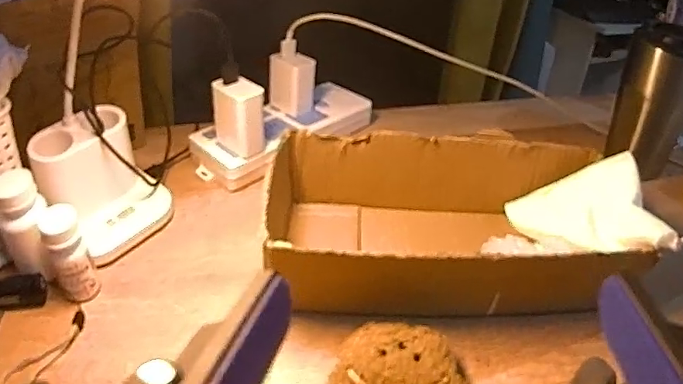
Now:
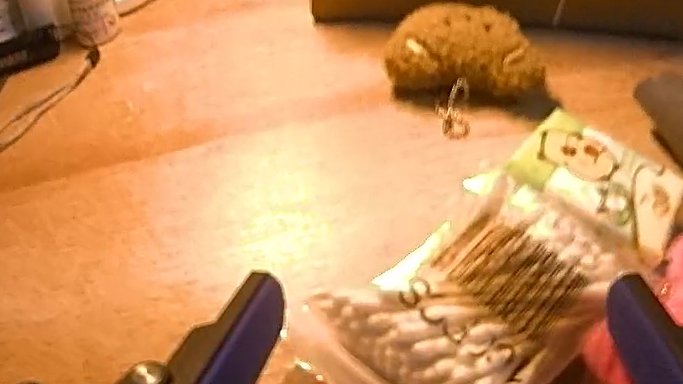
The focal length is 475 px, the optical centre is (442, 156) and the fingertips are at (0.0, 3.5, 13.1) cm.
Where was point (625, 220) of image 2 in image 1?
out of view
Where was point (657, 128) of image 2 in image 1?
out of view
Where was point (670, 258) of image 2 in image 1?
out of view
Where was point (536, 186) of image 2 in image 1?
out of view
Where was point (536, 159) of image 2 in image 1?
out of view
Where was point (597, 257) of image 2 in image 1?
out of view
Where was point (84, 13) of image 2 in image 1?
[67, 278]
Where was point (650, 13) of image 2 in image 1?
[582, 297]
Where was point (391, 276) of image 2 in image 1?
out of view
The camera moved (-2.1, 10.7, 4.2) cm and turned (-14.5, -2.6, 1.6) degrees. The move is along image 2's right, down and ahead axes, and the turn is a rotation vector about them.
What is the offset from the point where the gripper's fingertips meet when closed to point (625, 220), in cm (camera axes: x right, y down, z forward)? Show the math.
Match in image 1: out of view, so can't triangulate
Depth ≈ 15.1 cm
Right of the camera ≈ 6.2 cm
Down from the camera ≈ 2.2 cm
Offset = (right, down, depth) - fingertips = (6.2, 2.2, 15.1) - (0.0, 3.5, 13.1) = (6.2, -1.3, 2.0) cm
Between the fingers? no
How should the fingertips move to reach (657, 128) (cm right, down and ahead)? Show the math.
Match in image 1: out of view, so can't triangulate
Depth ≈ 20.8 cm
Right of the camera ≈ 10.2 cm
Down from the camera ≈ -1.3 cm
Offset = (right, down, depth) - fingertips = (10.2, -1.3, 20.8) - (0.0, 3.5, 13.1) = (10.2, -4.8, 7.7) cm
Between the fingers? no
